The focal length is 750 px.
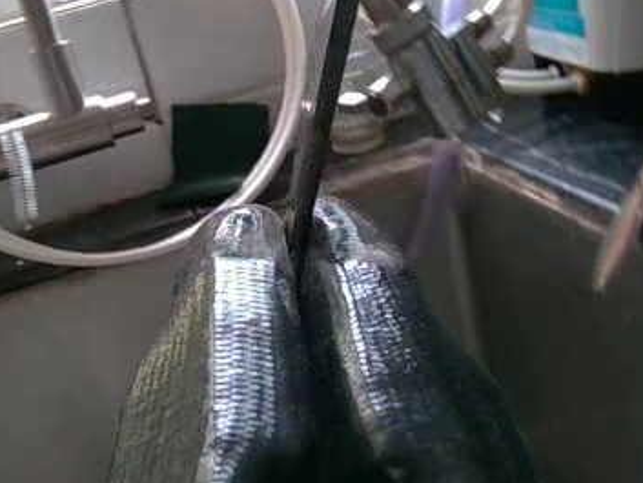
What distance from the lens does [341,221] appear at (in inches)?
3.36

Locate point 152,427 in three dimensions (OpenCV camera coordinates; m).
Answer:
(-0.015, 0.016, 0.062)

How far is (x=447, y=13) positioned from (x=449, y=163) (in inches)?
3.58

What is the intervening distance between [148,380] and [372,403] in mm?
21

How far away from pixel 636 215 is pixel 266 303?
0.263 metres

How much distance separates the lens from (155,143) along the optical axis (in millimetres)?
442

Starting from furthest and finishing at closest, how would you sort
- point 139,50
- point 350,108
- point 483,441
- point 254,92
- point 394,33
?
point 254,92, point 139,50, point 350,108, point 394,33, point 483,441

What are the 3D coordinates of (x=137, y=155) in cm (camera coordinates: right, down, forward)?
(-11.5, -5.4, 44.1)

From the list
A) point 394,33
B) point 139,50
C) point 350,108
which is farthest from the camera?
point 139,50

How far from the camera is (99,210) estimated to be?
1.459 feet

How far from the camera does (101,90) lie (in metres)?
0.395

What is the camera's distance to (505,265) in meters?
0.409

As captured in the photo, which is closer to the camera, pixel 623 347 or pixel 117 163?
pixel 623 347

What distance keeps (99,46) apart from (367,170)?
17.3cm

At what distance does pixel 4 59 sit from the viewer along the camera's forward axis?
0.408m

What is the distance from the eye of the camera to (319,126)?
3.22 inches

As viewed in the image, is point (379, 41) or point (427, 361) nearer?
point (427, 361)

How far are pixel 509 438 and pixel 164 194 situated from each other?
15.43 inches

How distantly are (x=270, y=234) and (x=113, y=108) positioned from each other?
338 mm

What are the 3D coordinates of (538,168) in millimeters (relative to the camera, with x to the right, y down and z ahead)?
(105, -37, 367)

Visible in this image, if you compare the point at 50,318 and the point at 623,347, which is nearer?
the point at 623,347

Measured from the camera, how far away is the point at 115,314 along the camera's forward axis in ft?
1.376

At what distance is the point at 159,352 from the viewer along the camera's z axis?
0.069 m
